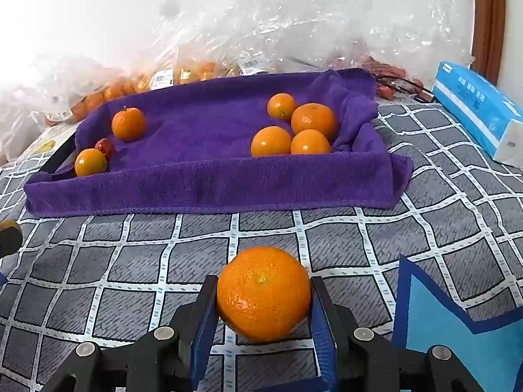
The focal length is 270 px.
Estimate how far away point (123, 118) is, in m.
0.26
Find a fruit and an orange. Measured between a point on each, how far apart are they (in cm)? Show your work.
Fruit: pixel (272, 140), depth ≈ 19.9 cm
Orange: pixel (264, 292), depth ≈ 9.7 cm
Offset in the image plane ≈ 8.7 cm
Depth offset = 19.9 − 9.7 = 10.2 cm
Total distance = √(offset in the image plane² + depth offset²) = √(8.7² + 10.2²) = 13.4 cm
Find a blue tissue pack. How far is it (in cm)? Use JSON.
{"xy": [459, 85], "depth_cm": 23.1}
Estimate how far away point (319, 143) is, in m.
0.19
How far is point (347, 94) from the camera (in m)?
0.24
